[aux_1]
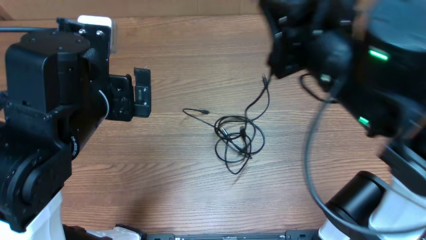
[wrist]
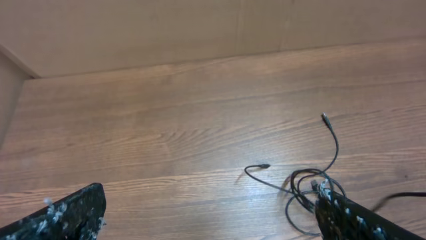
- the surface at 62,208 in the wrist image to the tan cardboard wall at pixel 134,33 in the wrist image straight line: 25.2 in
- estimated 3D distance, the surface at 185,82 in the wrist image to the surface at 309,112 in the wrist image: 15.4 in
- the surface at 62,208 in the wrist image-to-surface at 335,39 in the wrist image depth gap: 25.3 in
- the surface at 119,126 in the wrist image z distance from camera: 25.2 in
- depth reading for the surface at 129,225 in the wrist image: 20.5 in
